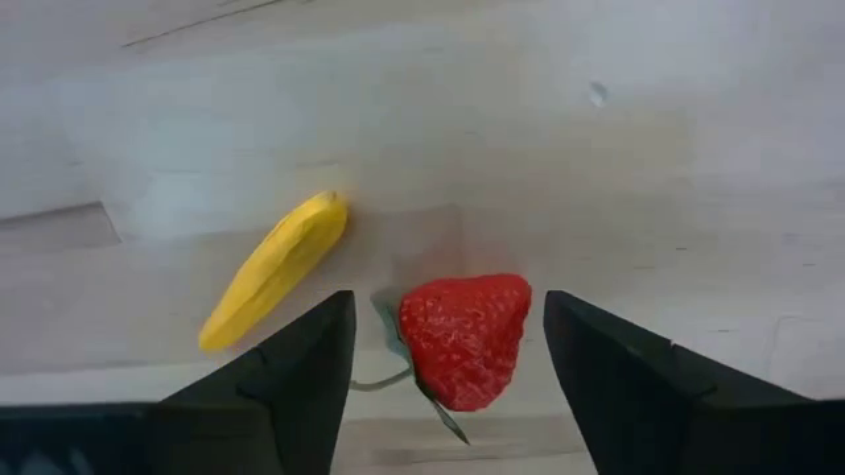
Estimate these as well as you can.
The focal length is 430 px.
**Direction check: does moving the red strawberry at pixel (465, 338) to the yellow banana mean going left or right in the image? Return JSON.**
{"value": "left"}

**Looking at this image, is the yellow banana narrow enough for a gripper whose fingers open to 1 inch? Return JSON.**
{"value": true}

